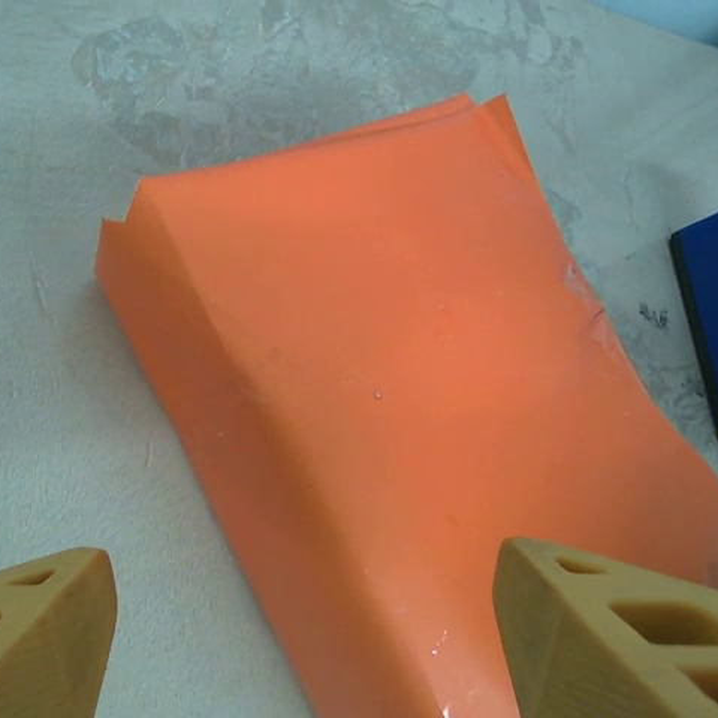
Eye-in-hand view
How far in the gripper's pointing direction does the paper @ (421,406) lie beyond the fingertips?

7.1 centimeters

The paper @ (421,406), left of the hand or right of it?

right

